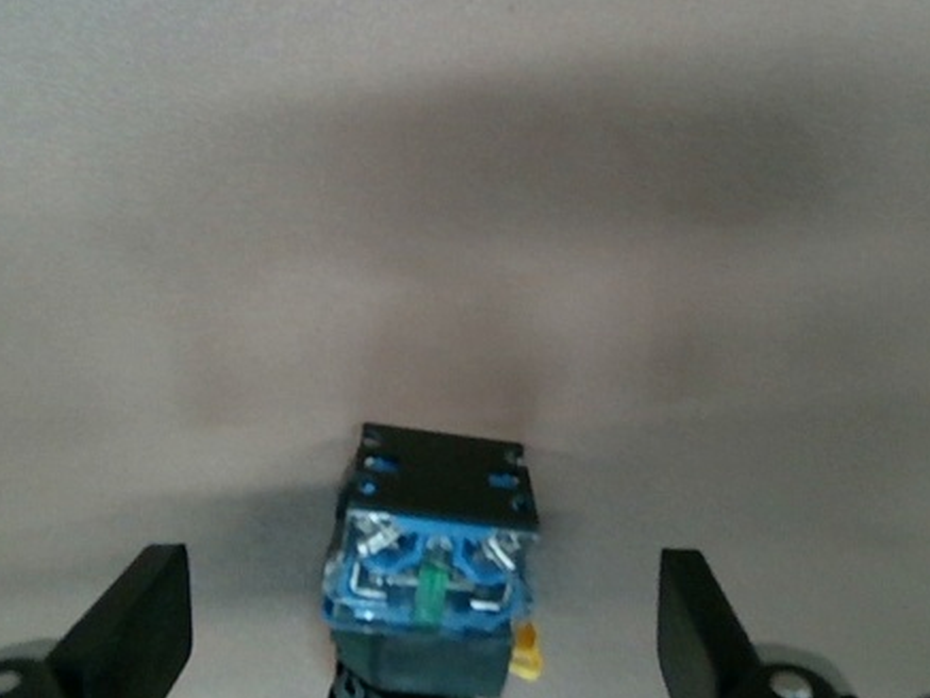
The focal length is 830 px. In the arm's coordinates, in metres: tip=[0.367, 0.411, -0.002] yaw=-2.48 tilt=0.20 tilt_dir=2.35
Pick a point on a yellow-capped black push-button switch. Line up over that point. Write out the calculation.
Yellow-capped black push-button switch: pixel (428, 609)
Where the gripper would land: (434, 571)
Offset right in the picture ~ 0.000 m
Offset up in the picture ~ 0.010 m (as if seen from straight overhead; perspective puts the point's pixel below the landing spot)
Picture right, in the arm's axes = (cos(yaw), sin(yaw)) = (cos(-2.48), sin(-2.48)) = (-0.789, -0.614)
Picture up, in the arm's axes = (-sin(yaw), cos(yaw)) = (0.614, -0.789)
Move = offset right * picture right + offset up * picture up = 0.000 * (-0.789, -0.614) + 0.010 * (0.614, -0.789) = (0.006, -0.008) m
Goal = tip + move = (0.367, 0.411) + (0.006, -0.008) = (0.373, 0.403) m
Distance to move = sqrt(0.006**2 + (-0.008)**2) = 0.010 m
Lined up to begin with (within 0.02 m)? 0.010 < 0.02, so yes
